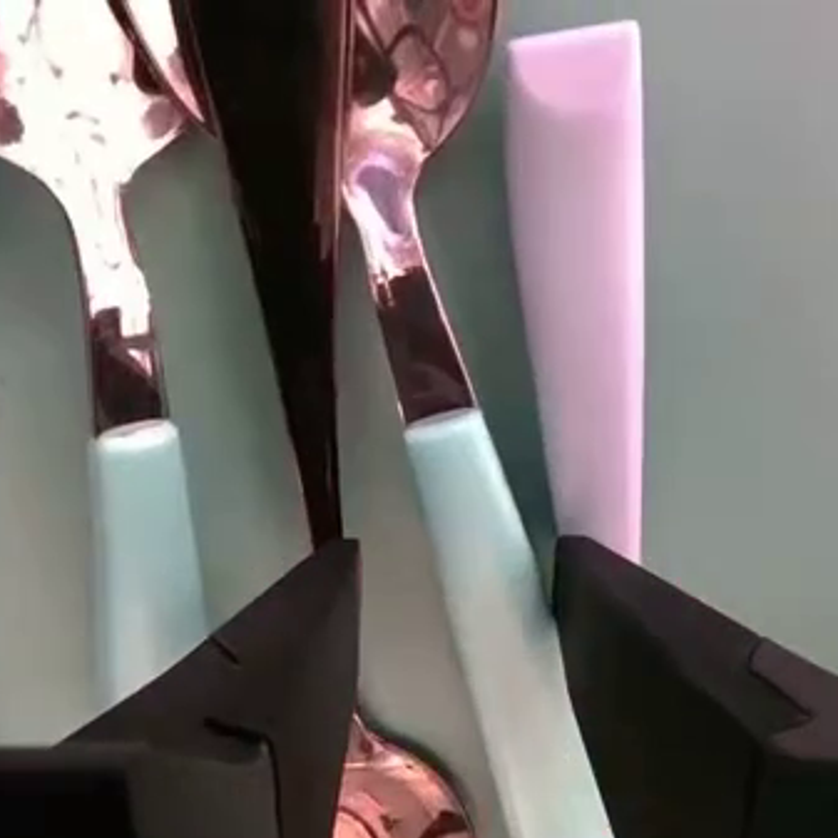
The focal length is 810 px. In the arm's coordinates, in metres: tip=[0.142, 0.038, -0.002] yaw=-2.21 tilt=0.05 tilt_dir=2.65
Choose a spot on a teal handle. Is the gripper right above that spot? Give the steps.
Teal handle: at (476, 632)
Spot straight below the gripper: (476, 584)
Error right in the picture ≈ 0.000 m
Error up in the picture ≈ -0.007 m
Picture right, in the arm's axes = (cos(yaw), sin(yaw)) = (cos(-2.21), sin(-2.21)) = (-0.597, -0.803)
Picture up, in the arm's axes = (-sin(yaw), cos(yaw)) = (0.803, -0.597)
Move = error right × picture right + error up × picture up = 0.000 × (-0.597, -0.803) + (-0.007) × (0.803, -0.597) = (-0.006, 0.004) m
New position = tip + move = (0.142, 0.038) + (-0.006, 0.004) = (0.136, 0.042) m
Distance to move = √((-0.006)² + 0.004²) = 0.007 m
Lined up (within 0.02 m)? 0.007 < 0.02, so yes
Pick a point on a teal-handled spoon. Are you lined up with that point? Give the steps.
Teal-handled spoon: at (463, 573)
Spot straight below the gripper: (476, 584)
Error right in the picture ≈ -0.001 m
Error up in the picture ≈ 0.002 m
Picture right, in the arm's axes = (cos(yaw), sin(yaw)) = (cos(-2.21), sin(-2.21)) = (-0.597, -0.803)
Picture up, in the arm's axes = (-sin(yaw), cos(yaw)) = (0.803, -0.597)
Move = error right × picture right + error up × picture up = -0.001 × (-0.597, -0.803) + 0.002 × (0.803, -0.597) = (0.002, 0.000) m
New position = tip + move = (0.142, 0.038) + (0.002, 0.000) = (0.144, 0.038) m
Distance to move = √(0.002² + 0.000²) = 0.002 m
Lined up (within 0.02 m)? 0.002 < 0.02, so yes
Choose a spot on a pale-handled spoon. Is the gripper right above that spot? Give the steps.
Pale-handled spoon: at (138, 548)
Spot straight below the gripper: (476, 584)
Error right in the picture ≈ -0.044 m
Error up in the picture ≈ 0.006 m
Picture right, in the arm's axes = (cos(yaw), sin(yaw)) = (cos(-2.21), sin(-2.21)) = (-0.597, -0.803)
Picture up, in the arm's axes = (-sin(yaw), cos(yaw)) = (0.803, -0.597)
Move = error right × picture right + error up × picture up = -0.044 × (-0.597, -0.803) + 0.006 × (0.803, -0.597) = (0.031, 0.032) m
New position = tip + move = (0.142, 0.038) + (0.031, 0.032) = (0.173, 0.070) m
Distance to move = √(0.031² + 0.032²) = 0.045 m
Lined up (within 0.02 m)? 0.045 ≥ 0.02, so no
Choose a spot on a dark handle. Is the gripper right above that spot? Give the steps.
Dark handle: at (279, 225)
Spot straight below the gripper: (476, 584)
Error right in the picture ≈ -0.025 m
Error up in the picture ≈ 0.047 m
Picture right, in the arm's axes = (cos(yaw), sin(yaw)) = (cos(-2.21), sin(-2.21)) = (-0.597, -0.803)
Picture up, in the arm's axes = (-sin(yaw), cos(yaw)) = (0.803, -0.597)
Move = error right × picture right + error up × picture up = -0.025 × (-0.597, -0.803) + 0.047 × (0.803, -0.597) = (0.053, -0.008) m
New position = tip + move = (0.142, 0.038) + (0.053, -0.008) = (0.195, 0.030) m
Distance to move = √(0.053² + (-0.008)²) = 0.054 m
Lined up (within 0.02 m)? 0.054 ≥ 0.02, so no
